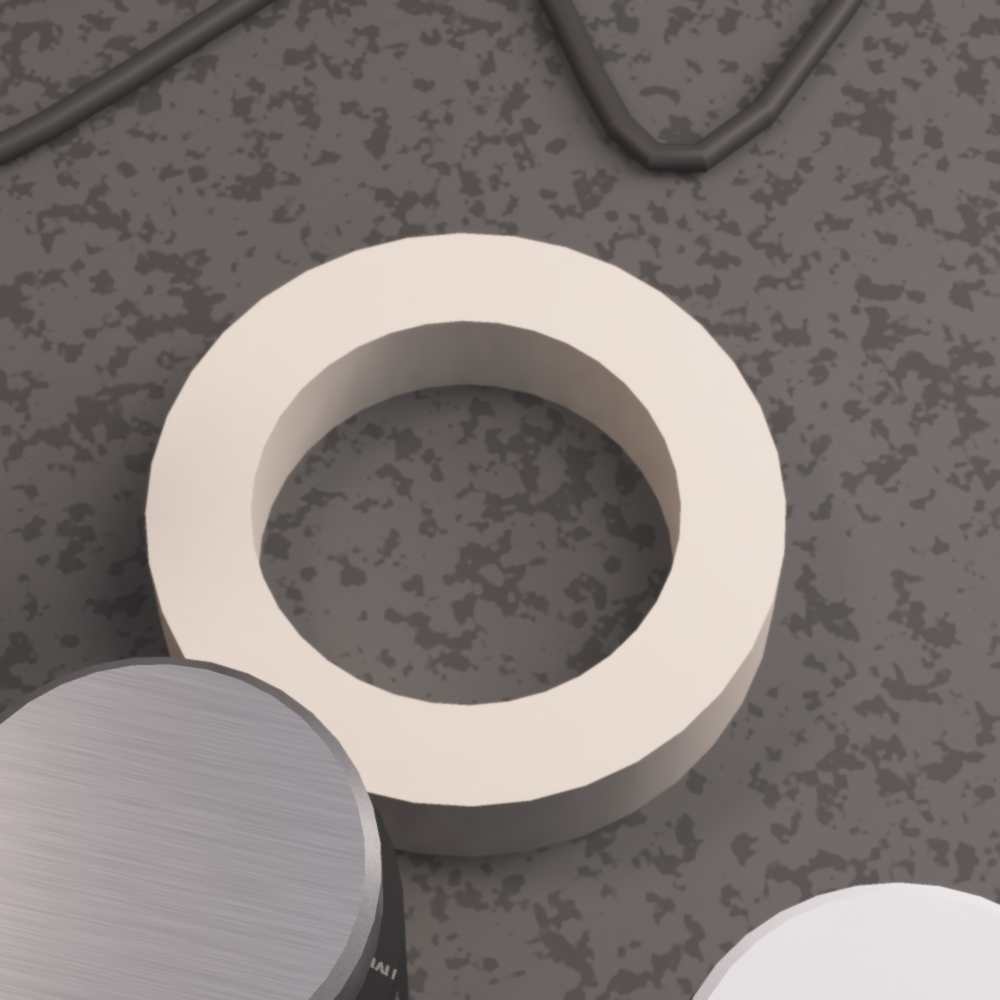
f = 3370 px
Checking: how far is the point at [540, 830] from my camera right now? Approximately 58.5 cm.
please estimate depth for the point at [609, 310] Approximately 61.4 cm.
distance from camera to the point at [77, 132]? Approximately 65.9 cm.
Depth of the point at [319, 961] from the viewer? Approximately 42.8 cm.
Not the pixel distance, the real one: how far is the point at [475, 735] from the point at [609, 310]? Approximately 8.7 cm.
